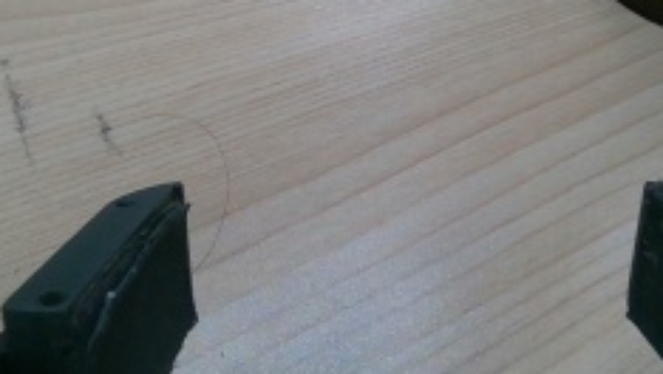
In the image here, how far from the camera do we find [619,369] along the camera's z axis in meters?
0.147

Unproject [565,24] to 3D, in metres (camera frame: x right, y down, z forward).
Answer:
(0.080, -0.056, 0.208)

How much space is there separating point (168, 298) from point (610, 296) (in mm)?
117

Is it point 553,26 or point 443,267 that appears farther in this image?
point 553,26

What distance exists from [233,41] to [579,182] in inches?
4.48

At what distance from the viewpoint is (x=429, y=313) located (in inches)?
6.00

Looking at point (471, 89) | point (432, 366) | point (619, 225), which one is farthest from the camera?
point (471, 89)

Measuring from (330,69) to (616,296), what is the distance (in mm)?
105

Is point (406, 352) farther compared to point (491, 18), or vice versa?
point (491, 18)

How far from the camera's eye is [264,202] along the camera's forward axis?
0.545 feet

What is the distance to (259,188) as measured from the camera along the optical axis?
16.9 centimetres

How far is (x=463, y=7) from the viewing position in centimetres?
21.0

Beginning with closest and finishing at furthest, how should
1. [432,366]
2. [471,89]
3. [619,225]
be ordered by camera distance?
1. [432,366]
2. [619,225]
3. [471,89]

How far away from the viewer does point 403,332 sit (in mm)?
149

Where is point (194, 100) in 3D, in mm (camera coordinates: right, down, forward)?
(-40, -26, 183)

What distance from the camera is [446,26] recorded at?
20.4 cm

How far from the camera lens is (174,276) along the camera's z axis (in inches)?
3.64

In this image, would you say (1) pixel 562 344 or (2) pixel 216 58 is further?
(2) pixel 216 58

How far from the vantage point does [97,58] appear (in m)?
0.189

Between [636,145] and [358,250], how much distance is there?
9.2cm

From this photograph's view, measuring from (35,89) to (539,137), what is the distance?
0.150 m

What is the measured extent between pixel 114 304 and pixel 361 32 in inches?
5.80

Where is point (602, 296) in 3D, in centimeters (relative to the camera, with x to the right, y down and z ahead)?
(7.0, 2.8, 15.7)
